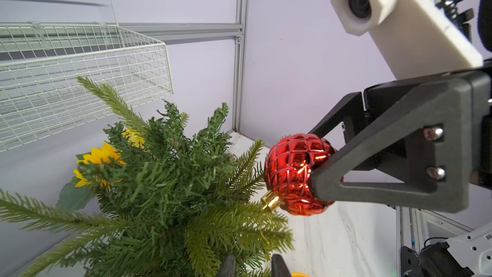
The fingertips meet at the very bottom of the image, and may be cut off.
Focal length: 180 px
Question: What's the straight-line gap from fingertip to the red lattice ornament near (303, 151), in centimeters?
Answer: about 7.0 cm

